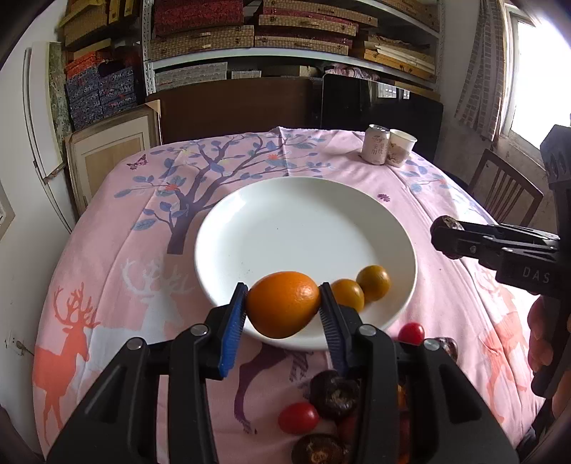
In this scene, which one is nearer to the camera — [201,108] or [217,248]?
[217,248]

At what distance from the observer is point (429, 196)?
15.32 inches

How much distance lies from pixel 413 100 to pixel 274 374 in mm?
1553

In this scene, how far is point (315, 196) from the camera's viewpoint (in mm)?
330

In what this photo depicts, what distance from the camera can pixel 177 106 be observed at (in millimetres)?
903

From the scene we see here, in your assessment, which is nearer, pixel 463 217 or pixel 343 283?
pixel 343 283

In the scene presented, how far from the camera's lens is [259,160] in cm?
45.6

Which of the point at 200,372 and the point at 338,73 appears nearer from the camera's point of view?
the point at 200,372

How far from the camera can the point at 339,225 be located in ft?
0.993

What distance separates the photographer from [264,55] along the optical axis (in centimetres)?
85.6

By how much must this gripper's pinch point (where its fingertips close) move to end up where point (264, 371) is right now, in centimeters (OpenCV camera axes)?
(-1.6, 8.6, 3.6)

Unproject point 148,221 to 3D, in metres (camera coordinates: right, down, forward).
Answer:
(-0.211, -0.021, 0.299)

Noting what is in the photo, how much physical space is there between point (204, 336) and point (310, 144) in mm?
548

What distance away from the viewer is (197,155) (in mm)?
471

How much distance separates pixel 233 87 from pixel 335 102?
1.778 feet

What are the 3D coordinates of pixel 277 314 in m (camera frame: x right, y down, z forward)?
(-0.002, 0.037, 0.098)

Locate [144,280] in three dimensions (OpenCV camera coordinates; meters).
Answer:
(-0.166, 0.054, 0.222)

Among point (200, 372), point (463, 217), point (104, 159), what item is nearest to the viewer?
point (200, 372)

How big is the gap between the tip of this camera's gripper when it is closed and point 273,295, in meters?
0.030

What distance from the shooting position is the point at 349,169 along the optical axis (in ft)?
1.486

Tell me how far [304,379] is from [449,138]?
1.764 meters

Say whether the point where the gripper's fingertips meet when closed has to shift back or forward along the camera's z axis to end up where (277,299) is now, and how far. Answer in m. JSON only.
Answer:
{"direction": "back", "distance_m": 0.030}

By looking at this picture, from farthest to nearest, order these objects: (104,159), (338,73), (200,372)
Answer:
(338,73) > (104,159) > (200,372)

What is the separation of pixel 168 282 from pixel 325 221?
0.221 m

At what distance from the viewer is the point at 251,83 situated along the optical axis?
93.2 centimetres

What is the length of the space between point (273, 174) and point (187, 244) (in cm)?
22.6

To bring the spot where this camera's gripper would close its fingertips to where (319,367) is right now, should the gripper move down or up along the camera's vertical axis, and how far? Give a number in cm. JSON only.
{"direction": "down", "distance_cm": 8.5}
